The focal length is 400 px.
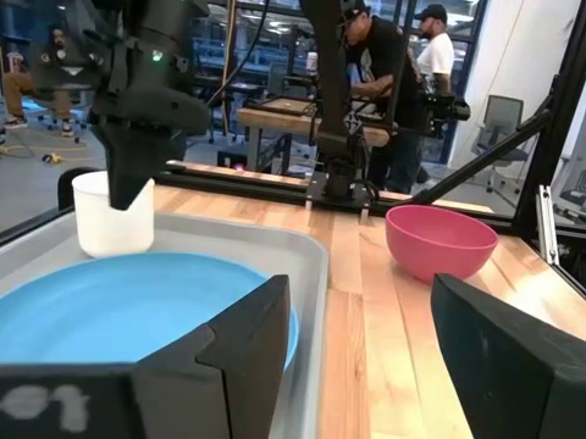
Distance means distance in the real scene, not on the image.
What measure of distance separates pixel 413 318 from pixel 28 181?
3.553m

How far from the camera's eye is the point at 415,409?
31.4 cm

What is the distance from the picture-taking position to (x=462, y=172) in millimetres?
698

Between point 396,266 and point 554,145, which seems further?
point 554,145

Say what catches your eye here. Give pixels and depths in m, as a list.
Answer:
- tray (307, 264): 0.534 m

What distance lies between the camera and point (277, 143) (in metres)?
2.707

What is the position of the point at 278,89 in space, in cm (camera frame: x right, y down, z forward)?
(-10.9, -107.6, 330.2)

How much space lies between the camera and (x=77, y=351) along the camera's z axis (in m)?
0.343

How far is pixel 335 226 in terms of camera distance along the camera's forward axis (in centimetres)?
68.6

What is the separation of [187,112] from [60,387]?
0.291 m

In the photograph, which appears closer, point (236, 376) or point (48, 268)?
point (236, 376)

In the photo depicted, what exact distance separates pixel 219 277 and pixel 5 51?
5.071m

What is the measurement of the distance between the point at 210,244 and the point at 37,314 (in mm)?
233

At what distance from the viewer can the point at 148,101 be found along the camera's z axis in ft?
0.965

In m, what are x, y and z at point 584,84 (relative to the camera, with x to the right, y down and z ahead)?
(0.489, -0.227, 0.619)

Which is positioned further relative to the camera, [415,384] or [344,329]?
[344,329]

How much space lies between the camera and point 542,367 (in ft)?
0.185

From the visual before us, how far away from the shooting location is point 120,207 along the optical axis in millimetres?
363
